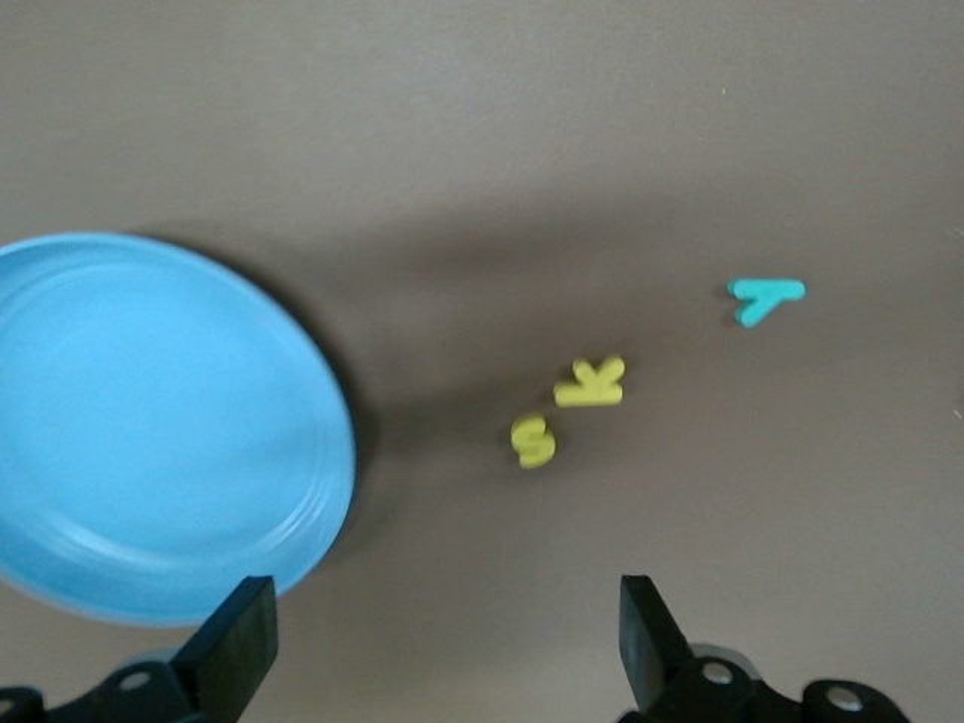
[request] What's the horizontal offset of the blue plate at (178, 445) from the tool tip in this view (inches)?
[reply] Left by 5.6 in.
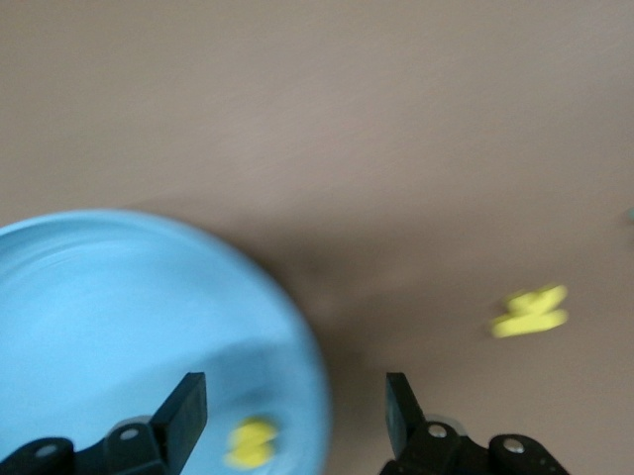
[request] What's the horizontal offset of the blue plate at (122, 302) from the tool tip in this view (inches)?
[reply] Left by 3.4 in.
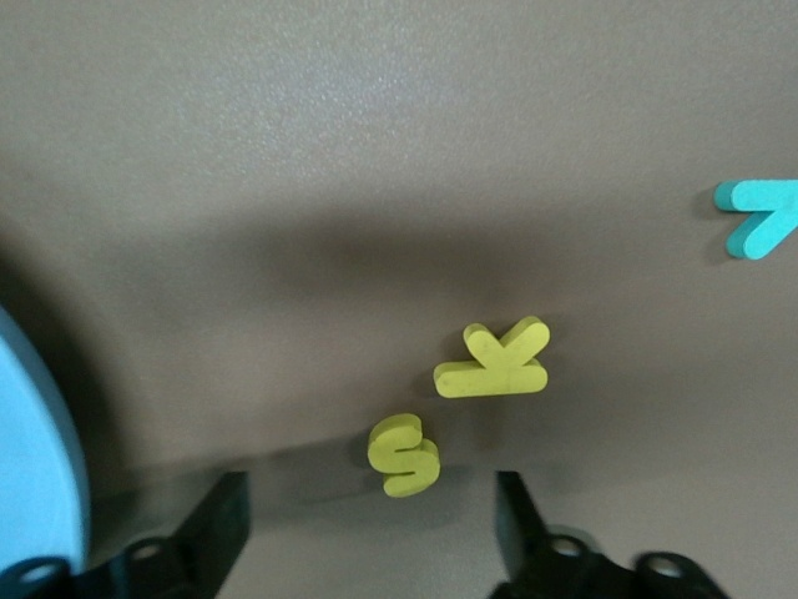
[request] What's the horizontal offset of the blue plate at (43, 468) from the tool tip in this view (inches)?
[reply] Left by 3.5 in.
